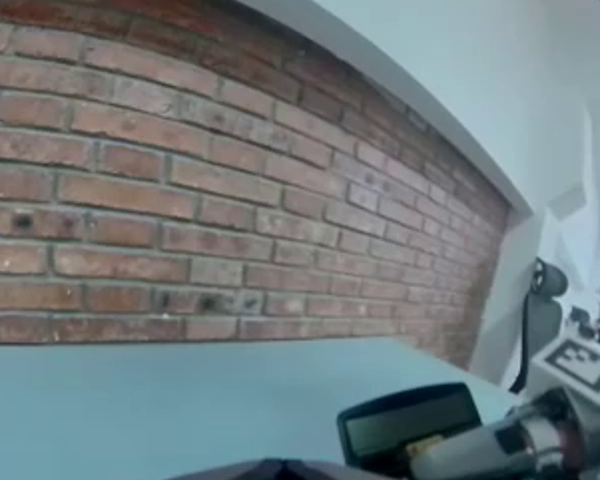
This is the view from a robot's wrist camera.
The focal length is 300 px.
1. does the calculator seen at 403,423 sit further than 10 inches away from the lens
no
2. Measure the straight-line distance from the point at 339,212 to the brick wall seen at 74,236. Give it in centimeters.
56.8 centimeters
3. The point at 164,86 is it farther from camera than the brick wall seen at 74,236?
yes
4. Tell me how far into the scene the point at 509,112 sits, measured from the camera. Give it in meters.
1.034 meters
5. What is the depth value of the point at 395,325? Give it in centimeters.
95.9 centimeters
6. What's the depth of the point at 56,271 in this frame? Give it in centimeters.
40.5 centimeters
